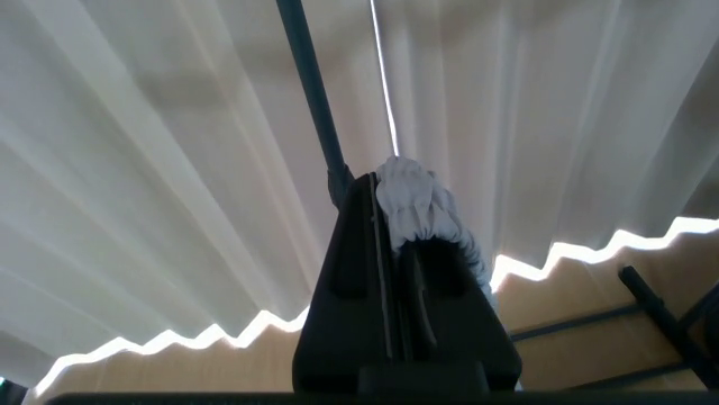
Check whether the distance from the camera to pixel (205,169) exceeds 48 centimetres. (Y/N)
Y.

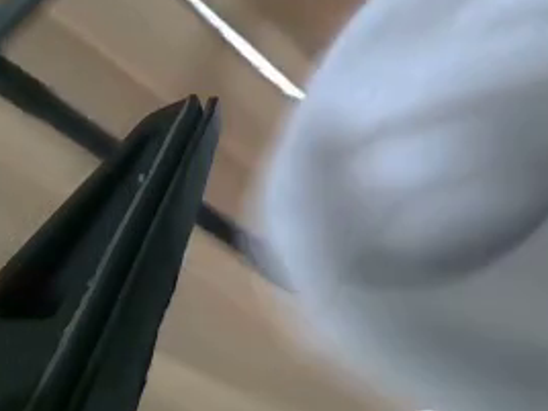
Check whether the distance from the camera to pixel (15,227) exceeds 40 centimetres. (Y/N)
Y.

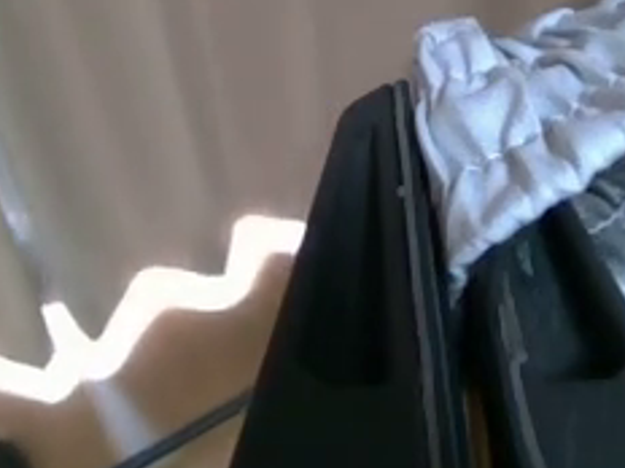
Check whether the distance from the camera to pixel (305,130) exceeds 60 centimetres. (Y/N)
Y.

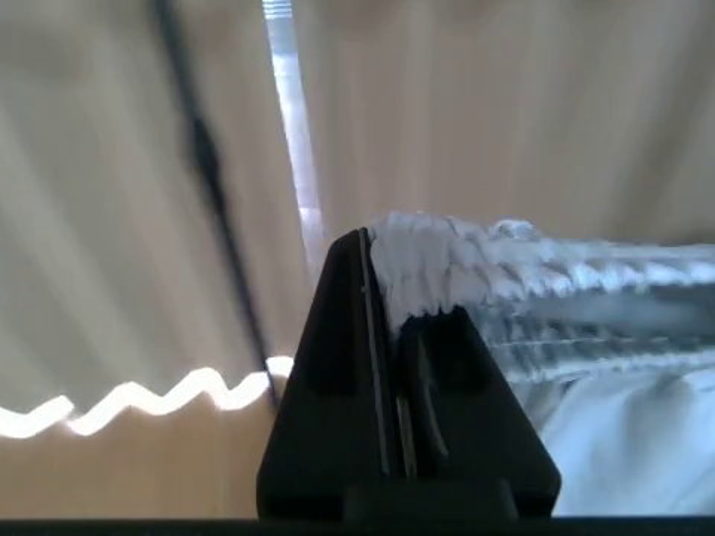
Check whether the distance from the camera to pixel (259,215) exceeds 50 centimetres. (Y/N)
Y.

